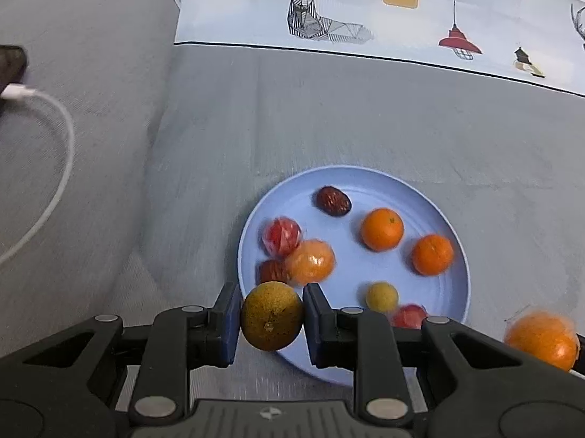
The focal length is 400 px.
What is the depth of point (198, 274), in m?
0.31
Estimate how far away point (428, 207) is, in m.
0.34
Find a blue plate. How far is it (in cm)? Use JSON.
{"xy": [424, 203], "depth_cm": 34.6}
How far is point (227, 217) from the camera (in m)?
0.35
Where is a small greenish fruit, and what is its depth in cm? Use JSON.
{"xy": [271, 317], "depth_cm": 12.8}
